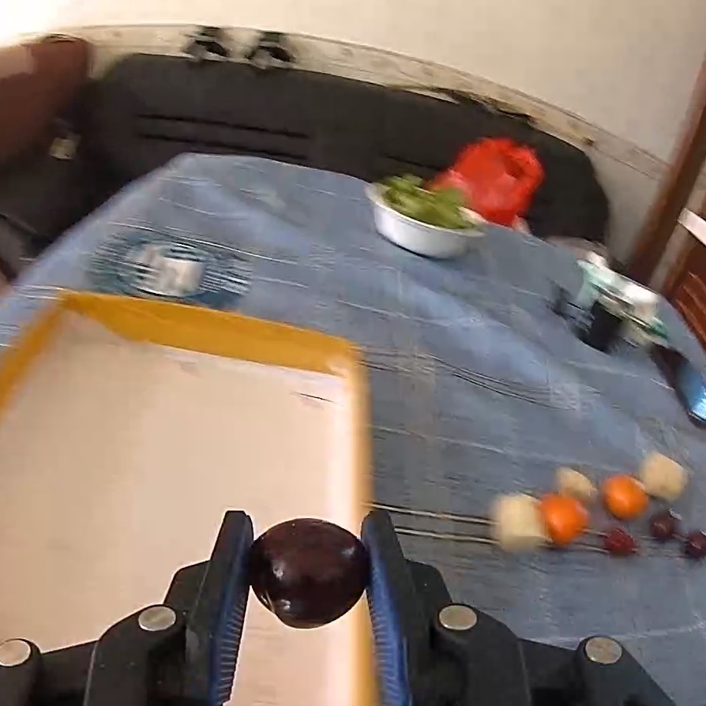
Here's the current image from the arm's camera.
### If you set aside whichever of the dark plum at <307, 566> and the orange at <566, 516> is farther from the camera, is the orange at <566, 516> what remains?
No.

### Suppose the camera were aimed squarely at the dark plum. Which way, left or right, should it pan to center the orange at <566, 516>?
Right.

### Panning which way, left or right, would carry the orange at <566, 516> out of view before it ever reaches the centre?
Left.

